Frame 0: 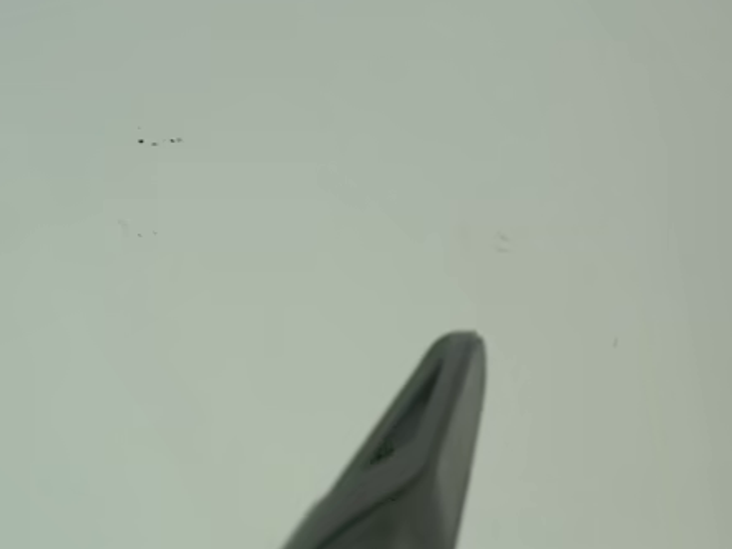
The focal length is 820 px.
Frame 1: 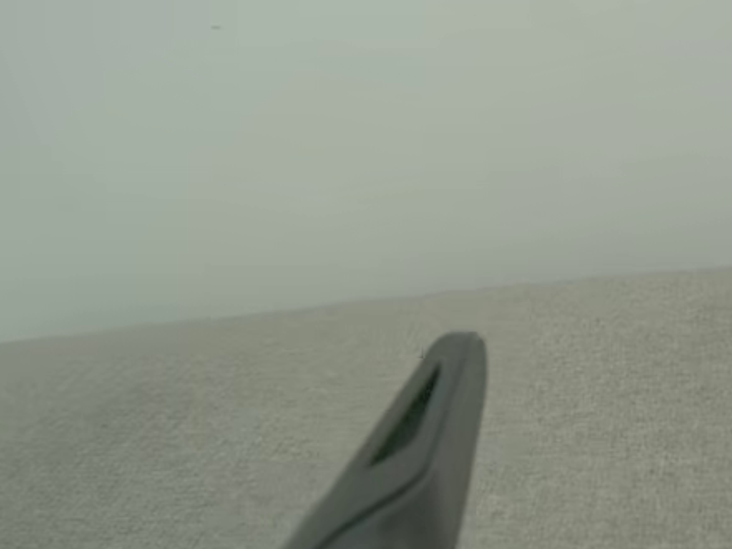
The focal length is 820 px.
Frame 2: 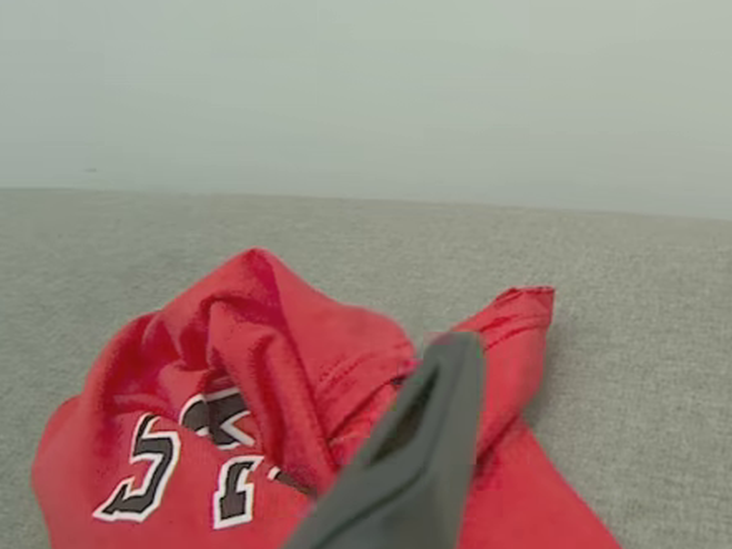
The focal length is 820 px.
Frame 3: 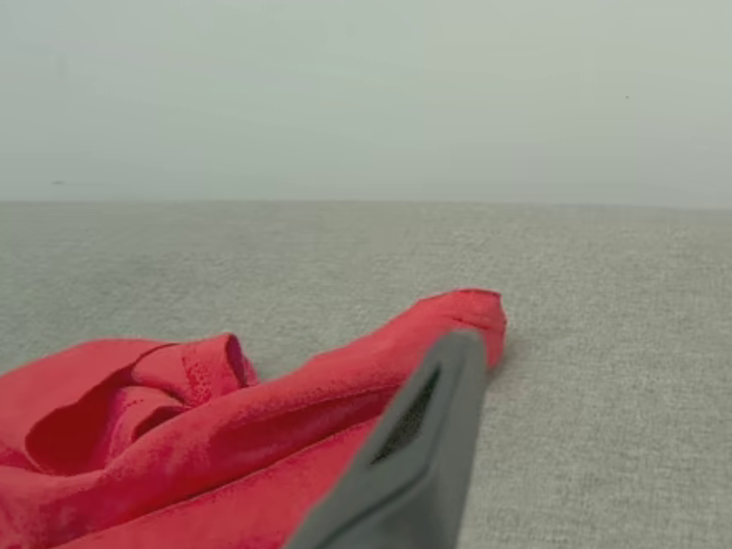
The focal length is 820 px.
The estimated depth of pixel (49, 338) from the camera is 18.4 inches.
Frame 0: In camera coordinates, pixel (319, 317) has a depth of 29.7 inches.
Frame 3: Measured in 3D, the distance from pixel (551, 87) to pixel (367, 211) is 7.3 inches.
